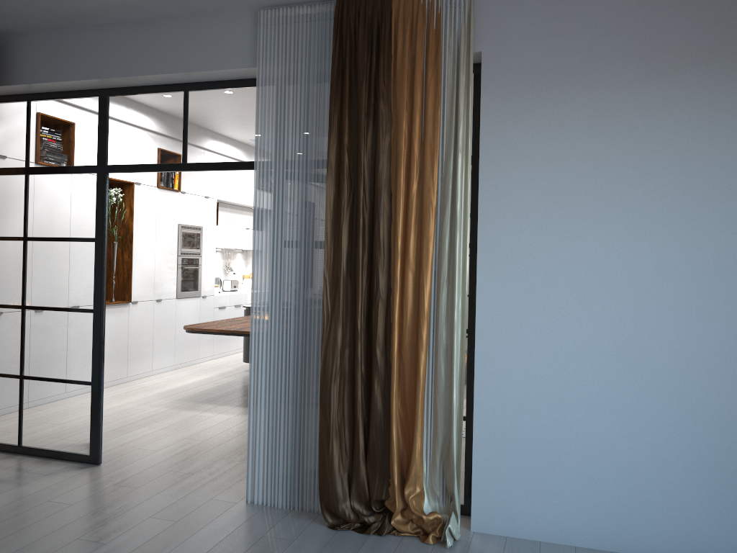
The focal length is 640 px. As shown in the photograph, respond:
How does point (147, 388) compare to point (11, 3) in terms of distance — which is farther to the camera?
point (147, 388)

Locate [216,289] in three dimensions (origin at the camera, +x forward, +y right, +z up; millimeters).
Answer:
(9674, -2297, -444)

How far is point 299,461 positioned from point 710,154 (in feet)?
9.33

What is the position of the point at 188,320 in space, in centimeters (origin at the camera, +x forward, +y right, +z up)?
(885, -250, -84)

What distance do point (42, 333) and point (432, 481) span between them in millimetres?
3091

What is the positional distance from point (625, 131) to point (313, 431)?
2432 mm

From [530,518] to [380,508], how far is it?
82 cm

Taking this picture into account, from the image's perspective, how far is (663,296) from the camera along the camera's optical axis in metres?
3.31

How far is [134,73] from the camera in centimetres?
427

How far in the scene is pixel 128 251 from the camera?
25.0 ft

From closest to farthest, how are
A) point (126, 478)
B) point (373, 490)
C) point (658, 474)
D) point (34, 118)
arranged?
point (658, 474)
point (373, 490)
point (126, 478)
point (34, 118)

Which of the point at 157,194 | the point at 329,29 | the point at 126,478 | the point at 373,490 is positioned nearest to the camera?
the point at 373,490

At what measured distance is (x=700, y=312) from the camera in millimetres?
3261

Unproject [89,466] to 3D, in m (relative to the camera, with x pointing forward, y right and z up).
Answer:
(4.54, -1.99, -1.47)

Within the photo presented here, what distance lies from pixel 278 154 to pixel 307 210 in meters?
0.40

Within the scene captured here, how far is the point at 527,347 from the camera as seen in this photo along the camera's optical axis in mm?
3506

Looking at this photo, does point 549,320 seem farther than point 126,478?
No

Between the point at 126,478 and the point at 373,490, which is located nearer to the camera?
the point at 373,490

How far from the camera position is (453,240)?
357 cm

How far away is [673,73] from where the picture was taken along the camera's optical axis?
331cm

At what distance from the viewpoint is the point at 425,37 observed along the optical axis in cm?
364

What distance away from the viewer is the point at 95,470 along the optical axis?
14.6 ft

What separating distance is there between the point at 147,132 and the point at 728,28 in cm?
362
